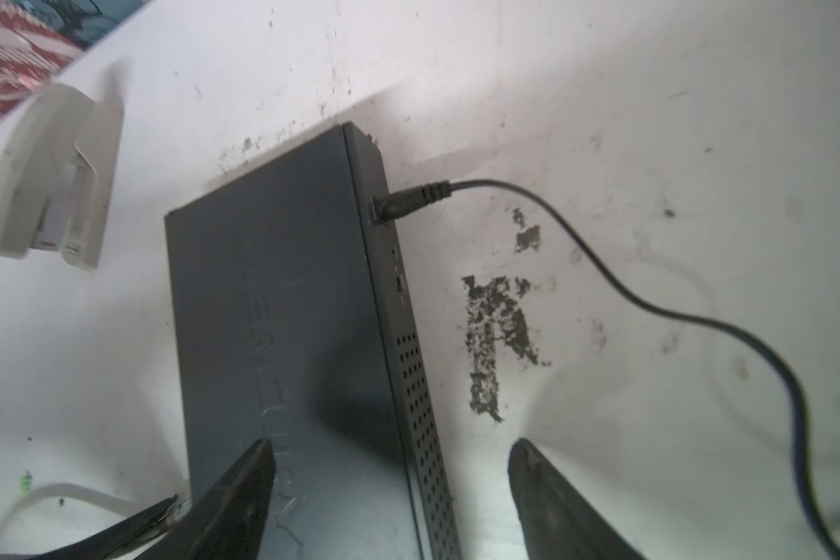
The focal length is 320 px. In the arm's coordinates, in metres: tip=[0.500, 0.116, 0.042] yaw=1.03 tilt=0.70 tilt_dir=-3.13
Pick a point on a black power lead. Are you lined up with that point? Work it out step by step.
Black power lead: at (411, 200)
Where the gripper would land if it went straight down: (393, 450)
Offset right in the picture: about 0.005 m
Offset up in the picture: about 0.075 m
Picture right, in the arm's axes = (cos(yaw), sin(yaw)) = (cos(1.03), sin(1.03)) = (0.515, 0.857)
Picture up, in the arm's axes = (-sin(yaw), cos(yaw)) = (-0.857, 0.515)
Move = offset right * picture right + offset up * picture up = 0.005 * (0.515, 0.857) + 0.075 * (-0.857, 0.515) = (-0.062, 0.043) m
New position = tip + move = (0.500, 0.116) + (-0.062, 0.043) = (0.438, 0.159) m
Length of the move = sqrt((-0.062)^2 + 0.043^2) = 0.075 m
Lined up (within 0.02 m)? 0.075 >= 0.02, so no
